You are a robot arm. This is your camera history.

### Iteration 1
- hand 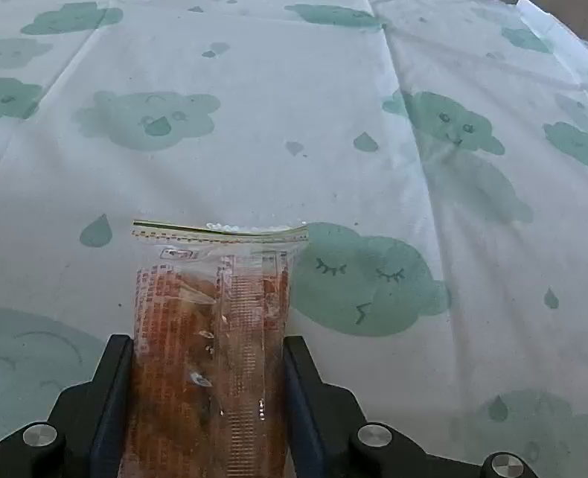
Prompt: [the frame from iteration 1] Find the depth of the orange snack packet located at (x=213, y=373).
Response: Maybe 9.8 centimeters.


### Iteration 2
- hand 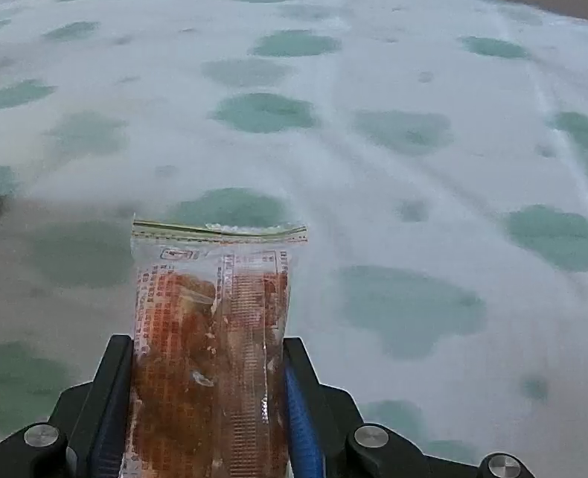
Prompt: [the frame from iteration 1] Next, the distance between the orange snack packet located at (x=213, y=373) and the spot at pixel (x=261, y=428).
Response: ~1.7 centimeters

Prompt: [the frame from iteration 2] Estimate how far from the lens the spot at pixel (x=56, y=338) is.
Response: I'd estimate 16.3 centimeters.

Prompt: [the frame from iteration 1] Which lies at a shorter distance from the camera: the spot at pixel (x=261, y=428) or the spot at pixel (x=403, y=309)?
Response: The closer one is the spot at pixel (x=261, y=428).

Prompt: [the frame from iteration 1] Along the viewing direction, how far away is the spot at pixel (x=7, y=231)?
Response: 12.1 centimeters or so.

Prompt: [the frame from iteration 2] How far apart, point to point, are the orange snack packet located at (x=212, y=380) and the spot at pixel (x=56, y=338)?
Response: About 9.8 centimeters.

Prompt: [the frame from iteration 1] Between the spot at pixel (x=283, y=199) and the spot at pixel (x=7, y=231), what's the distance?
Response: They're about 8.8 centimeters apart.

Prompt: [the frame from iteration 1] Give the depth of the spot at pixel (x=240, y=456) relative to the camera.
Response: Its depth is about 8.9 centimeters.

